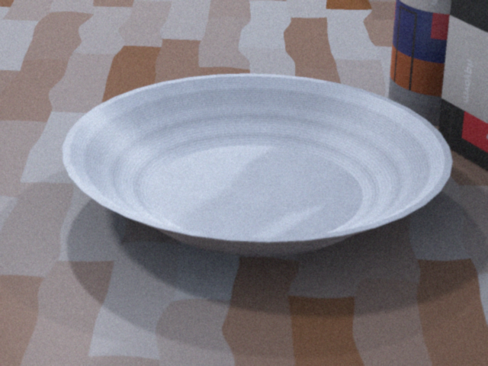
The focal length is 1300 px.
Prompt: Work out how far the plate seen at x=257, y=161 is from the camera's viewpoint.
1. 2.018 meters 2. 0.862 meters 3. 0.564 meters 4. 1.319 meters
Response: 3

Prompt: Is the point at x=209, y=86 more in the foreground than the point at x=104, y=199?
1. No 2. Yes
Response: 1

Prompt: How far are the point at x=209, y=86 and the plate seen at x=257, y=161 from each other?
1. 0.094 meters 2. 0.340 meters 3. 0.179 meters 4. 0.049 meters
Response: 4

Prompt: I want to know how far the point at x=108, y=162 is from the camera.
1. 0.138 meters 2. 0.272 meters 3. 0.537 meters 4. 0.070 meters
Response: 3

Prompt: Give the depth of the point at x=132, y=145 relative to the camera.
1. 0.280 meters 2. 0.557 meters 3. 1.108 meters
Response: 2

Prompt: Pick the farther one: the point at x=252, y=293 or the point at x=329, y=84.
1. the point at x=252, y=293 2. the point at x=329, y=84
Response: 2

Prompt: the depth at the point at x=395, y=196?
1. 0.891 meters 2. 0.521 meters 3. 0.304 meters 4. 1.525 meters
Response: 2

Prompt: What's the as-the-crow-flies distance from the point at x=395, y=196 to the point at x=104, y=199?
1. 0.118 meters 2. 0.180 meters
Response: 1

